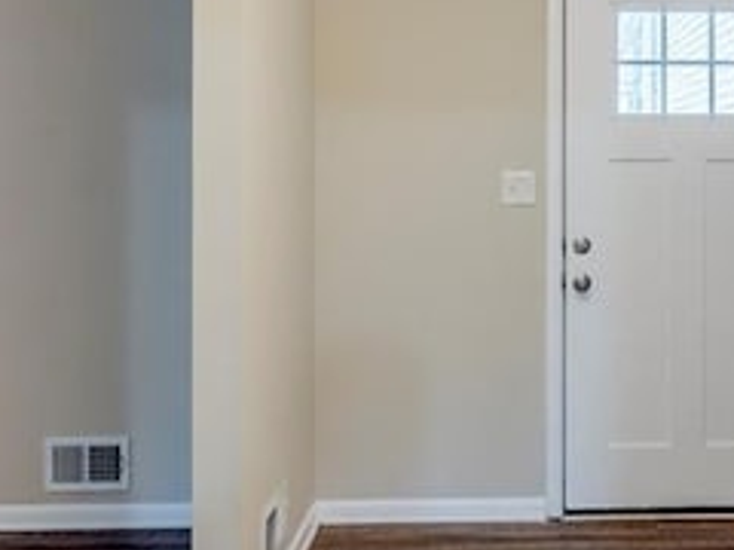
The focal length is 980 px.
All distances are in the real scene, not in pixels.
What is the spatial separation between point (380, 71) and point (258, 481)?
142 centimetres

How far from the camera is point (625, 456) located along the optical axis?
342 centimetres

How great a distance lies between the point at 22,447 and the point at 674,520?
223 centimetres

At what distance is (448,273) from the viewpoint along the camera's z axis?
343cm

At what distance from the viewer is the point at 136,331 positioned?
3.55m

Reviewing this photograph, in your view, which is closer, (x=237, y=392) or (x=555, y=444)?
(x=237, y=392)

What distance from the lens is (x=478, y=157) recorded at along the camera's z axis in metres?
3.37

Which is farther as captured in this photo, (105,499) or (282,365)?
(105,499)

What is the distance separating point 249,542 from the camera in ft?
8.69

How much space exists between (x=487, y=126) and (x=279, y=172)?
82 cm

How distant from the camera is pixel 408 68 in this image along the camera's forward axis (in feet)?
11.0

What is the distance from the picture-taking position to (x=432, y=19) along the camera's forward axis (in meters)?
3.32

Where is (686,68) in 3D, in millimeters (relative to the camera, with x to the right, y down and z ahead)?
(1111, -714, 3229)

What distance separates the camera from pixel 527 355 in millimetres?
3433

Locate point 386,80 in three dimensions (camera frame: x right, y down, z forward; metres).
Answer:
(0.07, -0.67, 3.37)

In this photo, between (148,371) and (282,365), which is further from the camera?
(148,371)

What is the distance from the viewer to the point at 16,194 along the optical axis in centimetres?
356

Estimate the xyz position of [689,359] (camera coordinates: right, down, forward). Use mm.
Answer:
(1131, 297, 3350)

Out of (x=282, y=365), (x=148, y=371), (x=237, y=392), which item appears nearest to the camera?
(x=237, y=392)

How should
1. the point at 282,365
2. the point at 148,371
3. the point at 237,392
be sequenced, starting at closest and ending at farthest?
the point at 237,392 < the point at 282,365 < the point at 148,371

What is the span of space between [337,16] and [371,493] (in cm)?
165

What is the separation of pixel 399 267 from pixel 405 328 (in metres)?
0.21

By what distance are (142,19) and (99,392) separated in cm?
127
